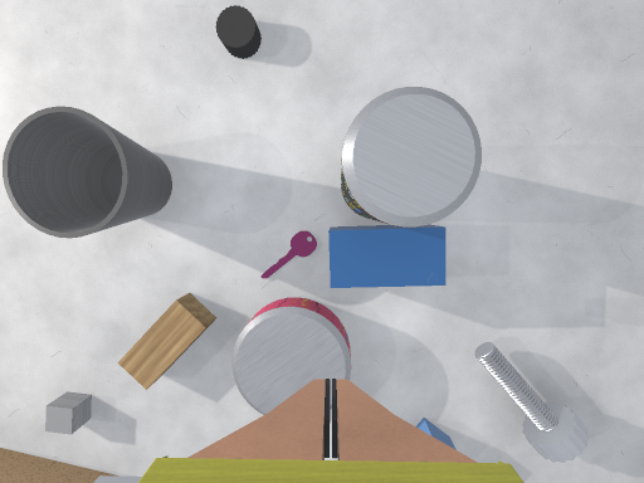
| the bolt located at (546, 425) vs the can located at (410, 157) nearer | can |
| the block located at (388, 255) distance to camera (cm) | 21.5 |
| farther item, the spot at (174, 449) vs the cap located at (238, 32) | spot at (174, 449) |
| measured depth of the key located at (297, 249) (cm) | 26.7 |
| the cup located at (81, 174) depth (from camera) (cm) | 24.5 |
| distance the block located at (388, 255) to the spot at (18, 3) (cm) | 33.5 |
